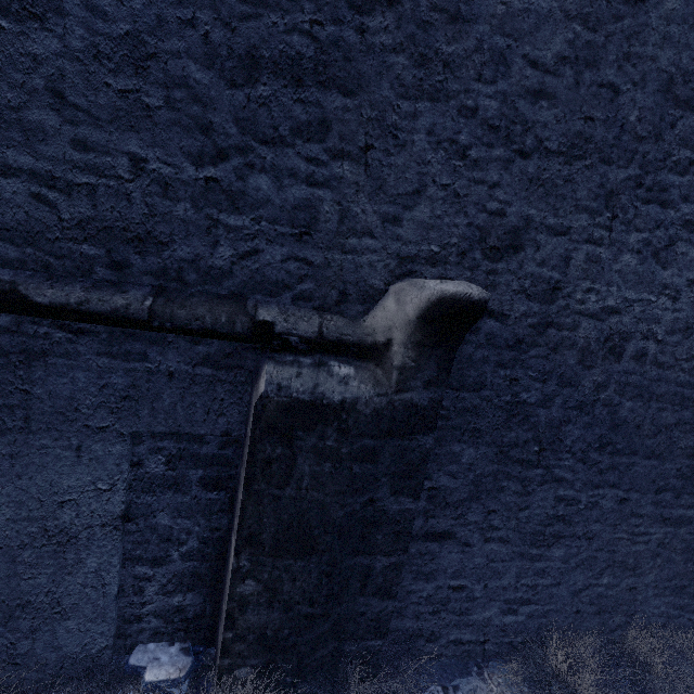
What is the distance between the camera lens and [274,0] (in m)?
1.91

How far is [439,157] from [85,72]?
199 cm

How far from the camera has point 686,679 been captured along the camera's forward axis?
3.11 meters

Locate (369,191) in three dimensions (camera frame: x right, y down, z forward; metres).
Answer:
(0.14, -0.99, 2.21)

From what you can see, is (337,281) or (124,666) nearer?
(337,281)

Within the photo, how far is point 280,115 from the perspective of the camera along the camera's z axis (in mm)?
2037

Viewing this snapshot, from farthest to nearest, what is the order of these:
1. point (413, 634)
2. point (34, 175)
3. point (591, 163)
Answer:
point (413, 634), point (591, 163), point (34, 175)

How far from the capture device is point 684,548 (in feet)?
11.3

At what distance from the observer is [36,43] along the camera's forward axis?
1.67 m

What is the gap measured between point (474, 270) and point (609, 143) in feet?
4.27

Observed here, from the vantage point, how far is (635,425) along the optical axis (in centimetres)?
303

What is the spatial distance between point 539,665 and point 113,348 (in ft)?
14.5

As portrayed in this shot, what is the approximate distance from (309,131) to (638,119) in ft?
7.62

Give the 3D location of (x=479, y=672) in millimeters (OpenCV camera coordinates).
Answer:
(1192, 2924, 3113)

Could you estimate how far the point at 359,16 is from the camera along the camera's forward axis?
2008mm

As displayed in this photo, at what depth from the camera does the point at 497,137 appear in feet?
7.51

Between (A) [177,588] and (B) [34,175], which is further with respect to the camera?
(A) [177,588]

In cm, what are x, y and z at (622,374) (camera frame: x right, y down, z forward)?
(229, 23, 288)

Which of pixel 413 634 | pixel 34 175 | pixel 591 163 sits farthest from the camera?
pixel 413 634

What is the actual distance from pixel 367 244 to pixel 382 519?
1.90 m

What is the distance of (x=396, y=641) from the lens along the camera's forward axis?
9.93 ft

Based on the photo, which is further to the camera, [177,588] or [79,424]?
[177,588]

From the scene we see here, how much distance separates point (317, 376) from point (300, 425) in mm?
317
